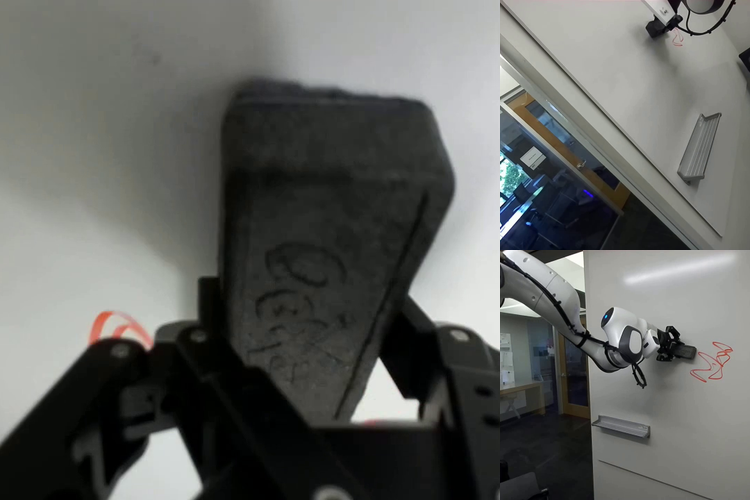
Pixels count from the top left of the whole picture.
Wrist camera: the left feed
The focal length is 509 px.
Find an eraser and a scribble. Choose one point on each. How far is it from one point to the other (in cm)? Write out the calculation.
Eraser: at (324, 216), depth ~ 10.7 cm
Scribble: at (115, 325), depth ~ 23.5 cm
Gap across the image ~ 7.8 cm
Depth gap = 23.5 - 10.7 = 12.8 cm
Total distance = sqrt(gap across the image**2 + depth gap**2) = sqrt(7.8**2 + 12.8**2) = 15.0 cm
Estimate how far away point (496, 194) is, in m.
0.148
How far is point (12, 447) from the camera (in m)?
0.087
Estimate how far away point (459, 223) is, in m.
0.158
